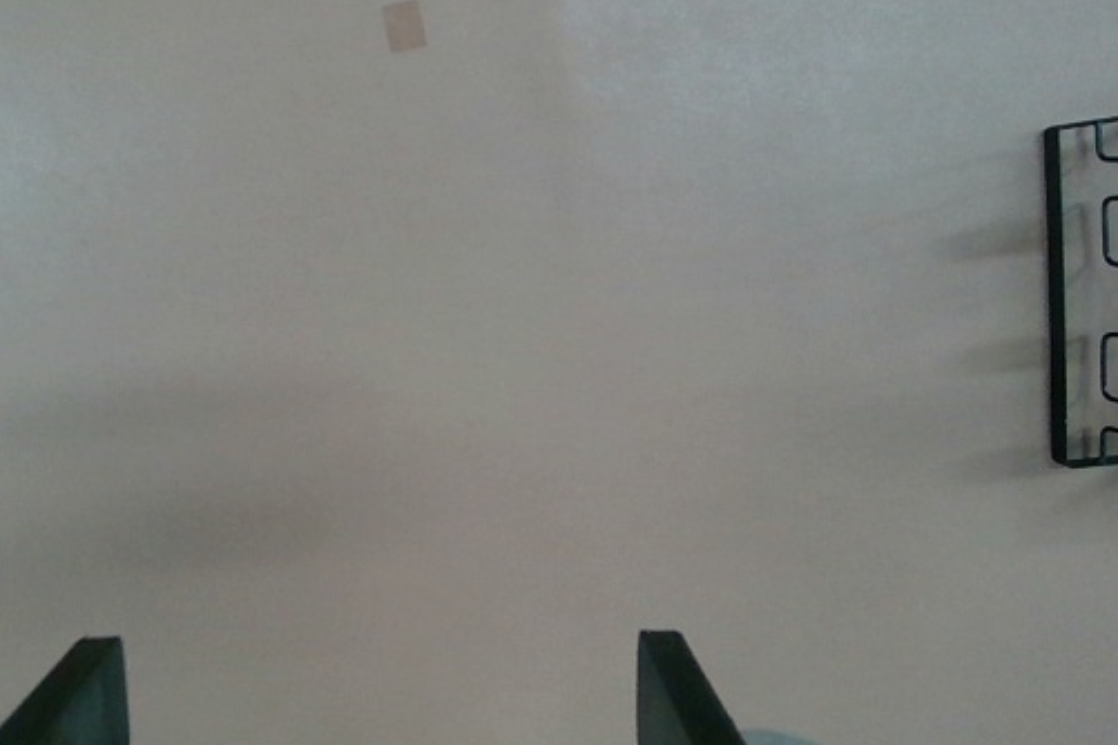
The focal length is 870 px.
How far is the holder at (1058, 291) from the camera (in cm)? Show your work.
True span ~ 22.8 cm
Edge pixels: (1094, 119), (1094, 465)
Span in pixels = 465 - 119 = 346 px
Depth = focal length * true span / span in pixels = 870 * 22.8 / 346 = 57.3 cm
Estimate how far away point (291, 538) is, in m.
0.594
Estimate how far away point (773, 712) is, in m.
0.606
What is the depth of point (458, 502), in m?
0.589
